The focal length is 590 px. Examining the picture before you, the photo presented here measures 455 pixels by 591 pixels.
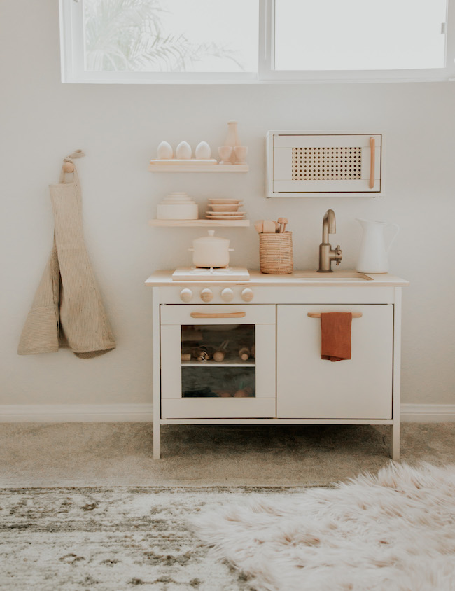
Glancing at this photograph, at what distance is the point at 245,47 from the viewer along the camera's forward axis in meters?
2.94

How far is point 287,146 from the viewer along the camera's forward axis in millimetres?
2662

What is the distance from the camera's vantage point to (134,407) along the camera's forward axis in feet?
9.89

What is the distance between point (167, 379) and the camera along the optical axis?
2480 millimetres

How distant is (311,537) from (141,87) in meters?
2.13

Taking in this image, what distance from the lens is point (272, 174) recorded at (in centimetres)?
267

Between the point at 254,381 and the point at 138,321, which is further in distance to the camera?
the point at 138,321

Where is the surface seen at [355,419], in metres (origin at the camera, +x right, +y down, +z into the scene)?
(0.55, 0.53, 2.50)

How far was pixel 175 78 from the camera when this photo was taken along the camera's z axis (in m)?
2.95

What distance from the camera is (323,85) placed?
112 inches

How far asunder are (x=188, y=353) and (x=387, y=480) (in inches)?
36.4

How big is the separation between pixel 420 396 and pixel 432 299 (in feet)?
1.65

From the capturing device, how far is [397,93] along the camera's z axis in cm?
284

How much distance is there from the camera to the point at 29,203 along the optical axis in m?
2.90

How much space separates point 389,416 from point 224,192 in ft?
4.29

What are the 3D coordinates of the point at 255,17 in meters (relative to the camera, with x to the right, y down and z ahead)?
(0.14, -1.38, 2.91)

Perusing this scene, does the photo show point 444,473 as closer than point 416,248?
Yes

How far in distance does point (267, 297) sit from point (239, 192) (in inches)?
27.4

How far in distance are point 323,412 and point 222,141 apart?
138cm

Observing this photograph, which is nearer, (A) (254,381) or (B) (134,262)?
(A) (254,381)

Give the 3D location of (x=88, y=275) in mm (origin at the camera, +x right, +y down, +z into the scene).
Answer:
(-682, -98, 2879)
